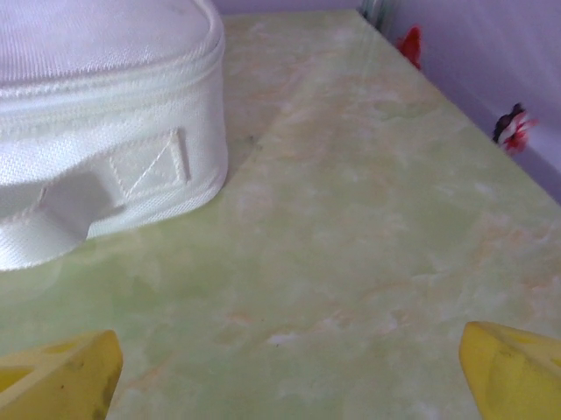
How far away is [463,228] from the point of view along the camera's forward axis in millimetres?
209

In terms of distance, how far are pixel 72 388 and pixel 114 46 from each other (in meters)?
0.120

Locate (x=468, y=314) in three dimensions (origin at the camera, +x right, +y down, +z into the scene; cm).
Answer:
(9.5, 5.4, 17.4)

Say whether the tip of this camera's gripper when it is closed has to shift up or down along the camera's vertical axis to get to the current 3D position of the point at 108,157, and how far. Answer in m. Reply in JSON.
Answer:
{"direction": "up", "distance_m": 0.058}

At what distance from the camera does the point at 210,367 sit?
0.489 ft

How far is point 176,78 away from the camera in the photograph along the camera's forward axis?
133mm

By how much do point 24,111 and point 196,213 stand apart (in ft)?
0.325

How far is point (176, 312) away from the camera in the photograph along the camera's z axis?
0.162 m

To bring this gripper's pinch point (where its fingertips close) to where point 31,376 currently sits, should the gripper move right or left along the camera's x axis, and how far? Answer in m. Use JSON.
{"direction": "left", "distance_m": 0.052}

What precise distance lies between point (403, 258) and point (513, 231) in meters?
0.079

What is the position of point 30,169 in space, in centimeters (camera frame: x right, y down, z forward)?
(-9.7, -1.6, 13.0)

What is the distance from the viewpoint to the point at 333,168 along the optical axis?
0.234m

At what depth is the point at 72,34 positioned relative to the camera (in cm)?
13.6

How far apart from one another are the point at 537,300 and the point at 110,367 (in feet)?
0.671

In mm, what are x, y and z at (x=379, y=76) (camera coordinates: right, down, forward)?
(92, -128, 324)

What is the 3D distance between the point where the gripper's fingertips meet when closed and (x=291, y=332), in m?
0.072

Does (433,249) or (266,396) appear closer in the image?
(266,396)

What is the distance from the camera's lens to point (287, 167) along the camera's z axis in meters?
0.231

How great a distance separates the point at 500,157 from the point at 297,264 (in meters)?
0.188

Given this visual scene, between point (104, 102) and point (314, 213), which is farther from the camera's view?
point (314, 213)

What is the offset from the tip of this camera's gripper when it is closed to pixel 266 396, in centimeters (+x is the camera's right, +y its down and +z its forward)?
(-0.9, 4.3, 5.1)

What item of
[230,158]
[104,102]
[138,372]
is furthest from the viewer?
[230,158]

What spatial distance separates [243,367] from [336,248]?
8.0 centimetres

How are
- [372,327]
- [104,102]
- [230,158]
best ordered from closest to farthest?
[104,102]
[372,327]
[230,158]

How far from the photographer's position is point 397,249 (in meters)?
0.196

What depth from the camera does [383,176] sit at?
233 millimetres

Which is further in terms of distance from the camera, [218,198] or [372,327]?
[218,198]
